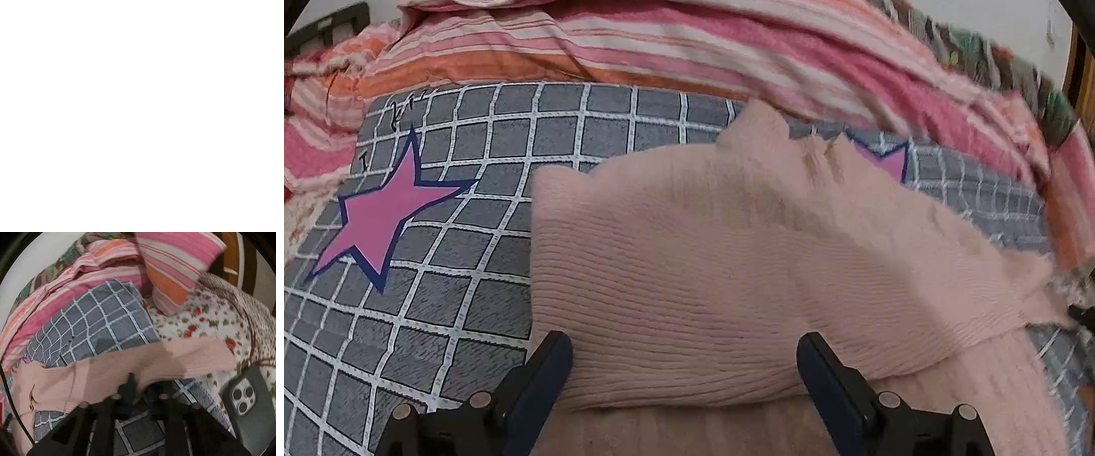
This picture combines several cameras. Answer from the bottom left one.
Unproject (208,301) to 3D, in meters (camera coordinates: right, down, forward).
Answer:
(0.158, -0.111, 0.191)

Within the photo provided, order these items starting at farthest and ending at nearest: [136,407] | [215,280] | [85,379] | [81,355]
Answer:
[215,280]
[81,355]
[85,379]
[136,407]

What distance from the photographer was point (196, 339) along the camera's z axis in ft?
0.452

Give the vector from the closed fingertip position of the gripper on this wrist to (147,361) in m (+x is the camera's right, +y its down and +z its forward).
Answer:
(0.009, -0.022, 0.004)

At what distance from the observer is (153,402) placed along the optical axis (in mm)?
79

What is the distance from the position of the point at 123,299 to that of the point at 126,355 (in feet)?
0.416

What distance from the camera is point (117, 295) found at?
0.203 m

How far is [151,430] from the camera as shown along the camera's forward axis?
0.085 metres

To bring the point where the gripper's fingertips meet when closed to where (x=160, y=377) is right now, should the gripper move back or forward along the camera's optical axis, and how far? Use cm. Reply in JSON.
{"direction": "back", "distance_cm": 2.0}

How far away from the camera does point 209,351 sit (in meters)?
0.116

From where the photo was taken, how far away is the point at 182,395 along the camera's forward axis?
10.2 centimetres

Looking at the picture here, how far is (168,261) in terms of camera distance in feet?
0.406

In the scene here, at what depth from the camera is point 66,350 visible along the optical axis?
18.2 centimetres

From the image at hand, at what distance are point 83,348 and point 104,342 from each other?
4.3cm

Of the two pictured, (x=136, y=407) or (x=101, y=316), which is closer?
(x=136, y=407)

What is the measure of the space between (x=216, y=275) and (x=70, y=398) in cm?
46.7

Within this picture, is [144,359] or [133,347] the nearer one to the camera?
[144,359]

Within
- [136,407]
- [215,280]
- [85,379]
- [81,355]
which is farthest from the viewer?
[215,280]

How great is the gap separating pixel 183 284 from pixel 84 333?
8.01 inches

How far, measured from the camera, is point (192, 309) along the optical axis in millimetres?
195

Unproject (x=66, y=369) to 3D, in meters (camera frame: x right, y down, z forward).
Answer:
(-0.124, 0.033, 0.146)

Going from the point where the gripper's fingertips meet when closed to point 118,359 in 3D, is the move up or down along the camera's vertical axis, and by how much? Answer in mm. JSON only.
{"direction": "up", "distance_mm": 22}

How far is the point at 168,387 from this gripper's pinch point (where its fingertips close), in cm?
3.5

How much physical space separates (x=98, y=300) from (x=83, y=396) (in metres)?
0.191

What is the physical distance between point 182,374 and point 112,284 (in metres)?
0.217

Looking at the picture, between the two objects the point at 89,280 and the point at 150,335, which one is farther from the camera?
the point at 89,280

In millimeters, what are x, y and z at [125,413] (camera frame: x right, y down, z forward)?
(-11, 48, 69)
